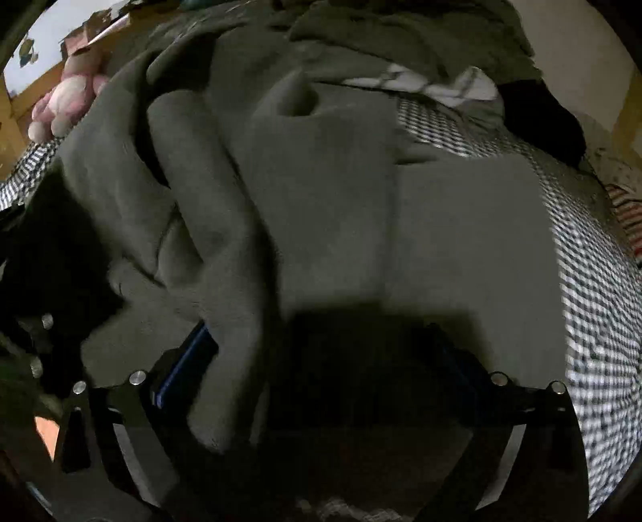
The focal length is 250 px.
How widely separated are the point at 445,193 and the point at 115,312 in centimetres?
23.4

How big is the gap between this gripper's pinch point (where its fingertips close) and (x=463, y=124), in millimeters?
349

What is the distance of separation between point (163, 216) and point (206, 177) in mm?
32

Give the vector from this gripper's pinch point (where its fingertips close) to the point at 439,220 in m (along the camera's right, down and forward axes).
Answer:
(0.077, -0.063, 0.017)

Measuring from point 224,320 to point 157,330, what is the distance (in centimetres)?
5.1

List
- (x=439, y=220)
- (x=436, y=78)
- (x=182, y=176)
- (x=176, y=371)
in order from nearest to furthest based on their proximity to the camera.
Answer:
(x=176, y=371), (x=182, y=176), (x=439, y=220), (x=436, y=78)

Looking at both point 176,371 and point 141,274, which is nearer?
point 176,371

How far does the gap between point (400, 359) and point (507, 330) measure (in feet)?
0.248

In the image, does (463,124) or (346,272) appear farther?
(463,124)

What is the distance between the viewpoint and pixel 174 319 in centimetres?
11.5

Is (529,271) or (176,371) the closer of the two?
(176,371)

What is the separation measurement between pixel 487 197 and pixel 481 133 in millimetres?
210

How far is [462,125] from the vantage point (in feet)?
0.885

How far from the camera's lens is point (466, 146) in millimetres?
227

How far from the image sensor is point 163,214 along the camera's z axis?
110 millimetres

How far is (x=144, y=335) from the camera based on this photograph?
0.107m

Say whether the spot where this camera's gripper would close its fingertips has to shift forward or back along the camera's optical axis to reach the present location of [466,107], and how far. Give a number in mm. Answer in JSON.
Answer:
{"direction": "forward", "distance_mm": 148}

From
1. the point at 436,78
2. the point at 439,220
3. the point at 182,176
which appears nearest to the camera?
the point at 182,176

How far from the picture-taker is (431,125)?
24.1 centimetres

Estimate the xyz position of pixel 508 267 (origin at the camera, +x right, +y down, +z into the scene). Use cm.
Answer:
(13.0, 0.4, 13.3)

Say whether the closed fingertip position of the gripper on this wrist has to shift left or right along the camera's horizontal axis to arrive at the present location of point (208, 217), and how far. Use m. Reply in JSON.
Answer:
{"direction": "left", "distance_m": 0.055}

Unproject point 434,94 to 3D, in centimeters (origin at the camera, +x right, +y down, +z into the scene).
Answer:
(17.5, -25.5, 28.3)

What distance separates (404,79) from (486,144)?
15.6 centimetres

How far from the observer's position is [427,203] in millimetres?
152

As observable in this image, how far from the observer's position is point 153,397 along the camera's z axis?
0.190ft

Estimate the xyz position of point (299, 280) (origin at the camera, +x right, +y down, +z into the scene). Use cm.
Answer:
(-1.0, 0.9, 12.1)

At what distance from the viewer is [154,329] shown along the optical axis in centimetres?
11.0
